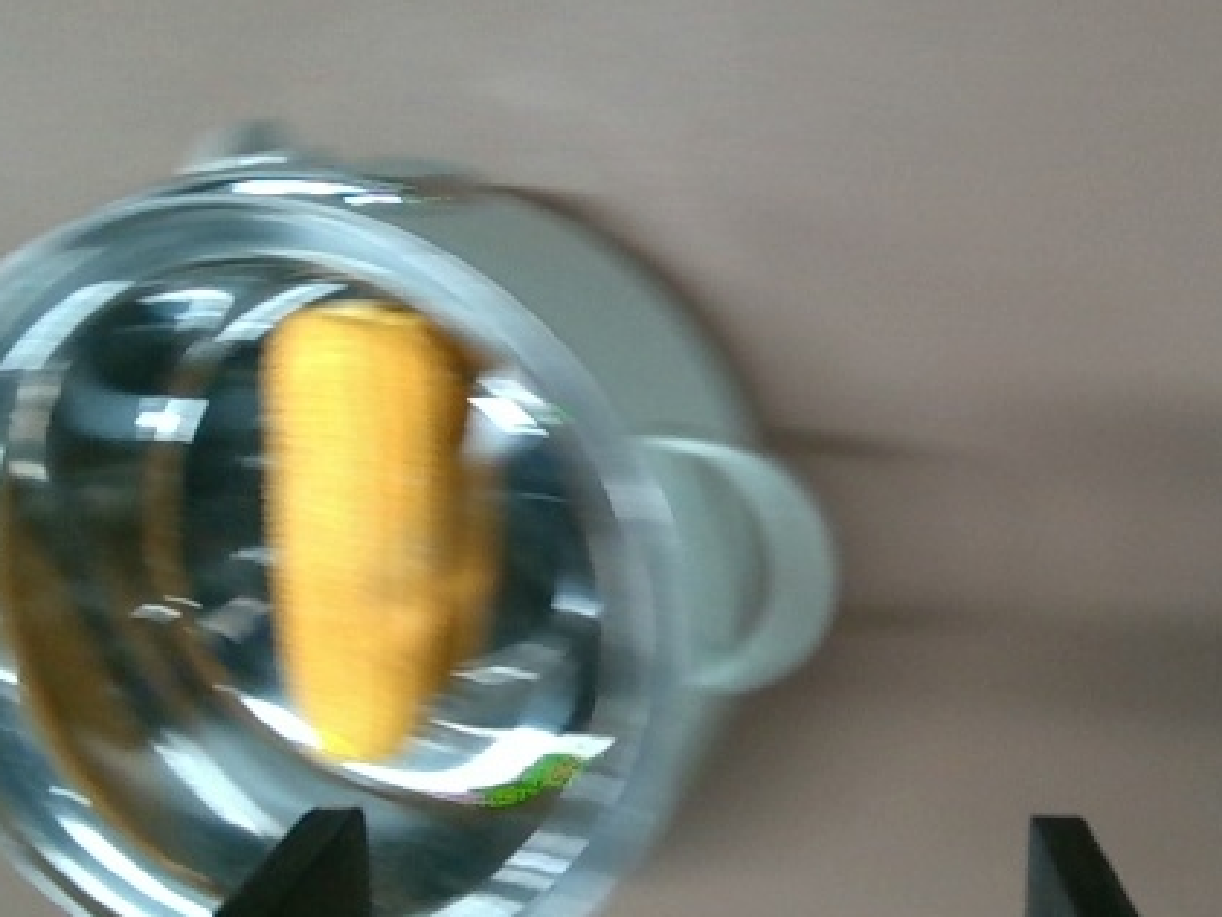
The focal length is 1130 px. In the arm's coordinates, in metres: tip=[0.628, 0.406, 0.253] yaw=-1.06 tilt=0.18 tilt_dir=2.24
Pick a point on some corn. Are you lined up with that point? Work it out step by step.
Corn: pixel (378, 509)
Where the gripper would land: (869, 495)
Error right in the image: about -0.148 m
Error up in the image: about 0.011 m
Image right, in the arm's axes = (cos(yaw), sin(yaw)) = (cos(-1.06), sin(-1.06)) = (0.489, -0.872)
Image up, in the arm's axes = (-sin(yaw), cos(yaw)) = (0.872, 0.489)
Move = error right * image right + error up * image up = -0.148 * (0.489, -0.872) + 0.011 * (0.872, 0.489) = (-0.063, 0.134) m
New position = tip + move = (0.628, 0.406) + (-0.063, 0.134) = (0.565, 0.540) m
Length of the move = sqrt((-0.063)^2 + 0.134^2) = 0.148 m
Lined up (within 0.02 m)? 0.148 >= 0.02, so no
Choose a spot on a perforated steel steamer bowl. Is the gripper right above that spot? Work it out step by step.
Perforated steel steamer bowl: pixel (62, 602)
Where the gripper would land: (869, 495)
Error right in the image: about -0.251 m
Error up in the image: about -0.019 m
Image right, in the arm's axes = (cos(yaw), sin(yaw)) = (cos(-1.06), sin(-1.06)) = (0.489, -0.872)
Image up, in the arm's axes = (-sin(yaw), cos(yaw)) = (0.872, 0.489)
Move = error right * image right + error up * image up = -0.251 * (0.489, -0.872) + (-0.019) * (0.872, 0.489) = (-0.139, 0.210) m
New position = tip + move = (0.628, 0.406) + (-0.139, 0.210) = (0.489, 0.616) m
Length of the move = sqrt((-0.139)^2 + 0.210^2) = 0.252 m
Lined up (within 0.02 m)? 0.252 >= 0.02, so no
